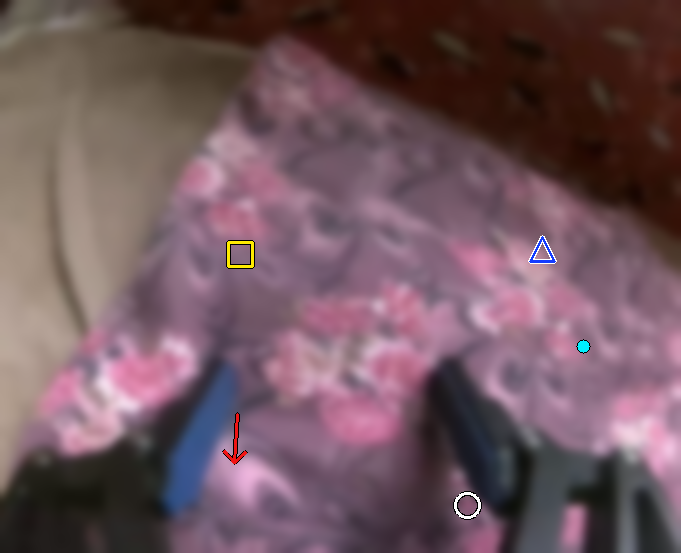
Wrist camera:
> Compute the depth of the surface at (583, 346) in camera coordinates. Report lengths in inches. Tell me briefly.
About 5.7 in from the camera.
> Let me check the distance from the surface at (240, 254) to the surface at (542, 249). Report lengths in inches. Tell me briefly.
Roughly 5.5 in in a straight line.
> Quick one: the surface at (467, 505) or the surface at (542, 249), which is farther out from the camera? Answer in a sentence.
My answer is the surface at (542, 249).
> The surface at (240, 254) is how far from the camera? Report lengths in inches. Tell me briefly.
4.8 in, roughly.
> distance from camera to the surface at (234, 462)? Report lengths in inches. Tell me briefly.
Approximately 3.6 in.
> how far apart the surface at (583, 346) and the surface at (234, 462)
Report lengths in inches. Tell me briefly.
Close to 6.1 in.
